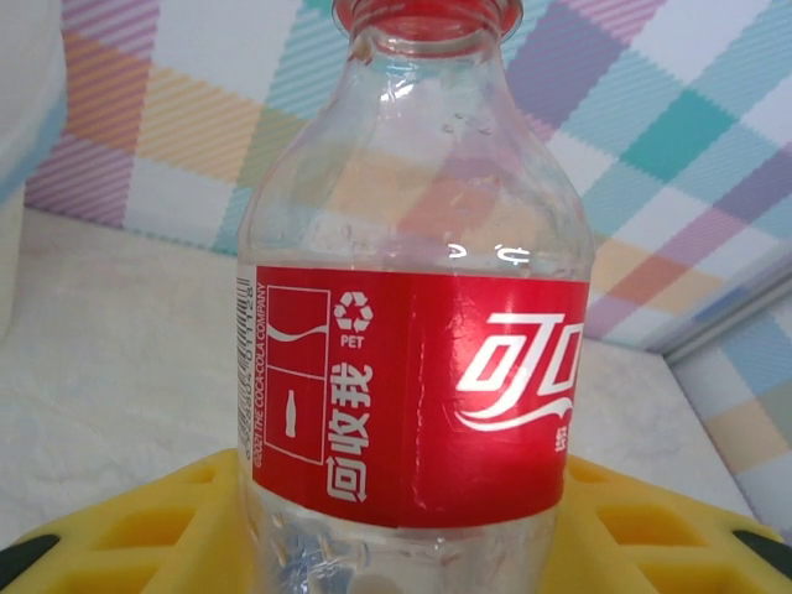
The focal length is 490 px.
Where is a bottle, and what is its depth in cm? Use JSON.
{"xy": [416, 246], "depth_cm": 6.0}
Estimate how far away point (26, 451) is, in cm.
31.7
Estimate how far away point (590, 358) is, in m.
0.72
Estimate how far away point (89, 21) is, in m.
0.34
